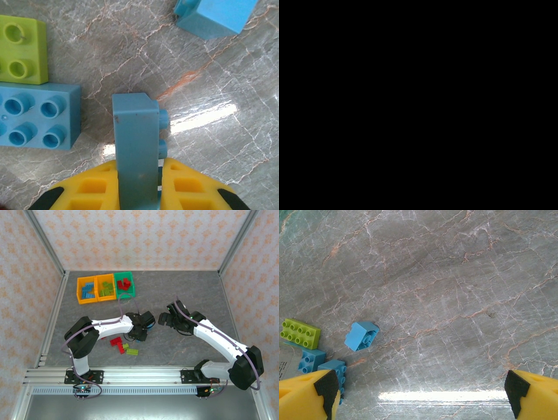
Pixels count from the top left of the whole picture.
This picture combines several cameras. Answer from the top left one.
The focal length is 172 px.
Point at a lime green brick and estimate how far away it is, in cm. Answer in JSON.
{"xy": [21, 54], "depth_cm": 8.4}
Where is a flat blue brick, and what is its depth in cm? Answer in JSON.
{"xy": [37, 114], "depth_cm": 8.4}
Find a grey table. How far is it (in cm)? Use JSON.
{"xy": [209, 109], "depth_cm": 10.7}
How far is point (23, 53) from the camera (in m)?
0.08
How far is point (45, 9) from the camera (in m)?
0.09
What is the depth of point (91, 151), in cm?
11.2
